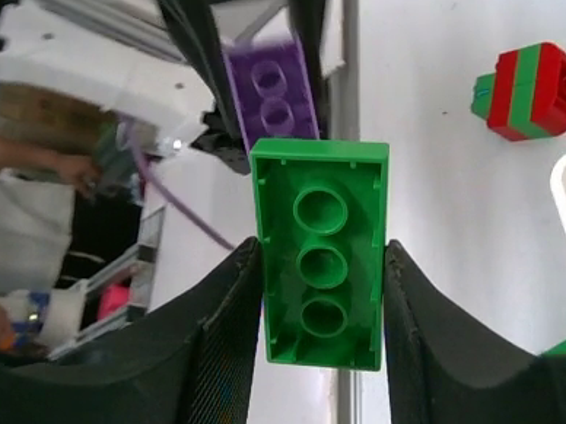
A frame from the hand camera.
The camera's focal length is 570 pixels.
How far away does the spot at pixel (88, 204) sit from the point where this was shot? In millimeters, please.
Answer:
Around 1543 mm.
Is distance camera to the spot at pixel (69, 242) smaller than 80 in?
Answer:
Yes.
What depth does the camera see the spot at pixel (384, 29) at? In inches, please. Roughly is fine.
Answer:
Around 25 in.
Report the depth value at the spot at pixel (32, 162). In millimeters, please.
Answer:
Around 1525 mm.
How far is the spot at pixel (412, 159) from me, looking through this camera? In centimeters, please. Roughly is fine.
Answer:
Around 53 cm.
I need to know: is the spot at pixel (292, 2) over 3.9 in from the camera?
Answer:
Yes.
